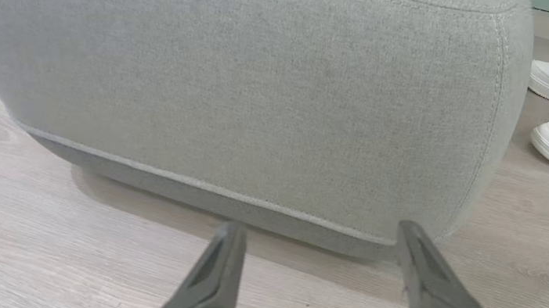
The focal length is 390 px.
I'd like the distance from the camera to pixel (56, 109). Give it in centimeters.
44.0 cm.
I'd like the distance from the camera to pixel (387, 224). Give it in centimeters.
34.8 cm.
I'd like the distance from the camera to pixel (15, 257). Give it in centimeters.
49.2 cm.
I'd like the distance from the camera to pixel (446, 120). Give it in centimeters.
27.7 cm.
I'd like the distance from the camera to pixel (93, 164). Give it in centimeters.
49.0 cm.
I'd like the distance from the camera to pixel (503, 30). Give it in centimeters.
26.3 cm.
